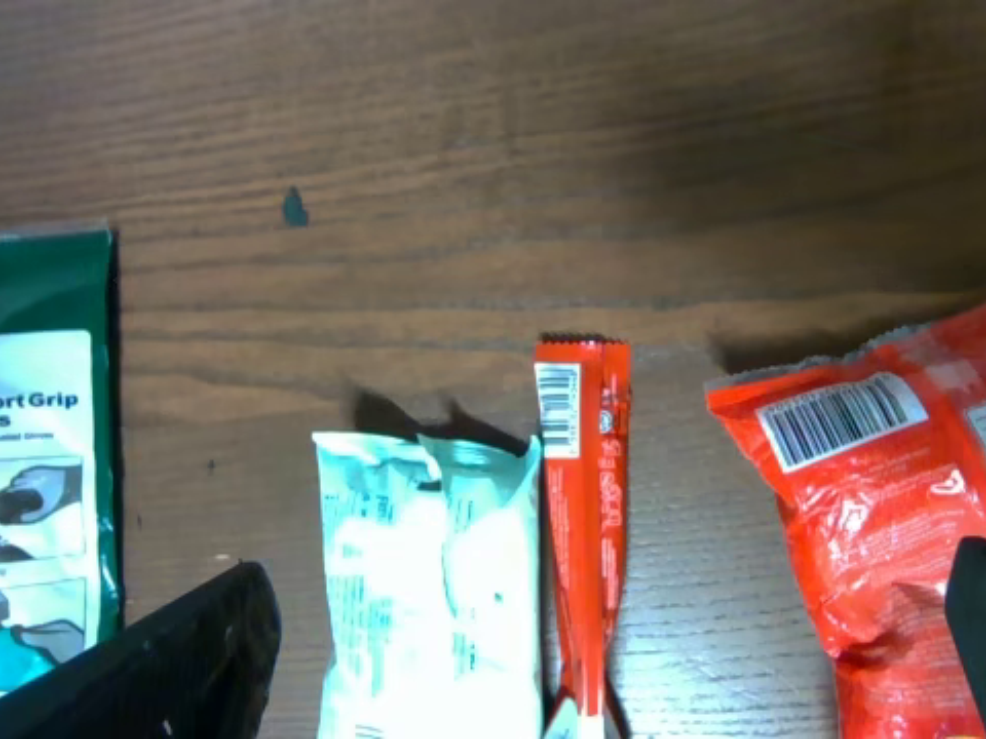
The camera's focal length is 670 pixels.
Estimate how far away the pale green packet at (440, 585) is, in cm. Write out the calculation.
Real span ≈ 6.9 cm
Opposite edges: (326, 586), (536, 585)
Span in the image = √((536 - 326)² + (586 - 585)²) = 210 px
Distance from the camera = focal length · real span / span in the image = 670 · 6.9 / 210 = 22.0 cm
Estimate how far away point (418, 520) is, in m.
0.217
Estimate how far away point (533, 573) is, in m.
0.216
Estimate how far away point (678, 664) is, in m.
0.231
